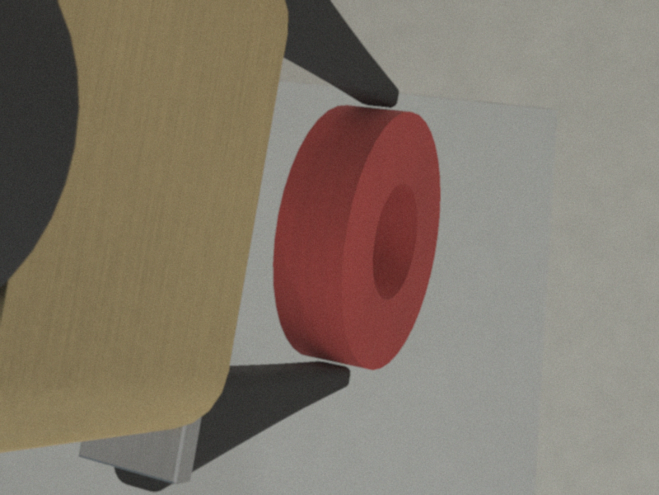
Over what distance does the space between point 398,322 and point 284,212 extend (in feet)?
0.184

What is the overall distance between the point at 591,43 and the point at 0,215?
1.437 meters

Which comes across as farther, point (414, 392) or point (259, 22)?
point (414, 392)

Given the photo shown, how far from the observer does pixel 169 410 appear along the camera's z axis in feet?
0.597

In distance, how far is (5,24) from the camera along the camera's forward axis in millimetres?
120

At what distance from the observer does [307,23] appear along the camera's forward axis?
0.753 ft

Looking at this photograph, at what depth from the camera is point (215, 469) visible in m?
0.594

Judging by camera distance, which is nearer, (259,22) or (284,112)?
(259,22)

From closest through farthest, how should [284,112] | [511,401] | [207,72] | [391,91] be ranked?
[207,72], [391,91], [511,401], [284,112]

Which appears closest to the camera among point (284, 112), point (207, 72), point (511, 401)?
point (207, 72)

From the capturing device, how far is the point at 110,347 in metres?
0.160

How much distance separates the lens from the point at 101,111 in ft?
0.489

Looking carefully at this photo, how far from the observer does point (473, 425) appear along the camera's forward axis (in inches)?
23.66

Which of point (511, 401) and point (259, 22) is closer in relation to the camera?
point (259, 22)

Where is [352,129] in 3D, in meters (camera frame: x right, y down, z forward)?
(0.006, -0.030, 0.271)

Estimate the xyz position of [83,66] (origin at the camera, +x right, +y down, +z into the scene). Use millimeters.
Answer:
(-33, -24, 144)

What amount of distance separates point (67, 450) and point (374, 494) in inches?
6.82

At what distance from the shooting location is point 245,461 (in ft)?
1.953

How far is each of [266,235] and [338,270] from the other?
1.224 ft

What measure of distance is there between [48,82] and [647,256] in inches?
53.04

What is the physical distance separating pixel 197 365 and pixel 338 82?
0.102 metres

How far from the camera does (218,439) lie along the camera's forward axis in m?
0.221

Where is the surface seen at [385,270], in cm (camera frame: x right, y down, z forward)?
(1.6, 0.6, 30.5)
